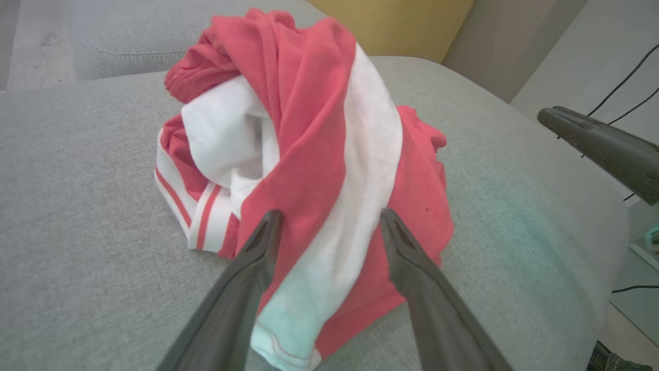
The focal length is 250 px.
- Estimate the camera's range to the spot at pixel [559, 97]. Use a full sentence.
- The estimated depth of the spot at pixel [559, 97] from the camera is 80.3 cm.
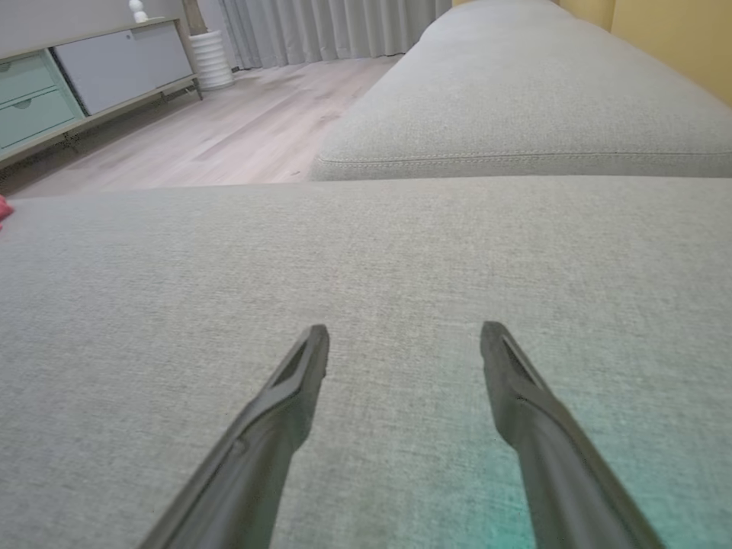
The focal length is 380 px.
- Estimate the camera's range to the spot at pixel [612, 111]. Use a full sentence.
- The estimated depth of the spot at pixel [612, 111] from the camera is 41.3 cm.
